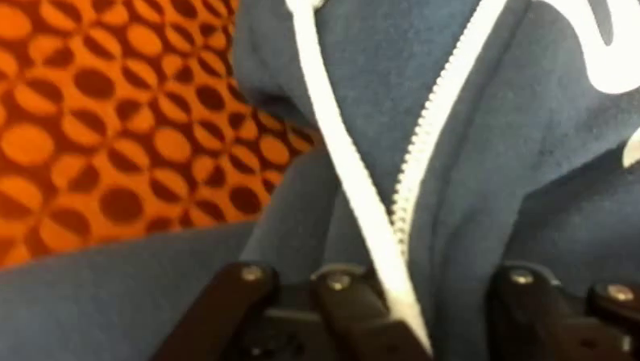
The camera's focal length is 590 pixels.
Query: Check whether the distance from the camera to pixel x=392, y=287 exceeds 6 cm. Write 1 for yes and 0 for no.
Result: 1
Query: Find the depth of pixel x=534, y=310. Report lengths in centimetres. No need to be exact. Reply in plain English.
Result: The depth of pixel x=534, y=310 is 11 cm.
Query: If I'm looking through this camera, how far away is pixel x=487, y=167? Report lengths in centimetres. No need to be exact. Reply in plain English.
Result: The z-distance from the camera to pixel x=487, y=167 is 15 cm.
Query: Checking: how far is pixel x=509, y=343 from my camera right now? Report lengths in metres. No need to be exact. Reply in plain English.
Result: Pixel x=509, y=343 sits 0.12 m from the camera.
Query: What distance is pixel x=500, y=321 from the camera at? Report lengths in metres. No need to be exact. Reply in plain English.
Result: From where the picture was taken, pixel x=500, y=321 is about 0.12 m away.
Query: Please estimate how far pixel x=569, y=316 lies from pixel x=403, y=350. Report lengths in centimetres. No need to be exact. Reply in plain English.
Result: The direct distance between pixel x=569, y=316 and pixel x=403, y=350 works out to 3 cm.
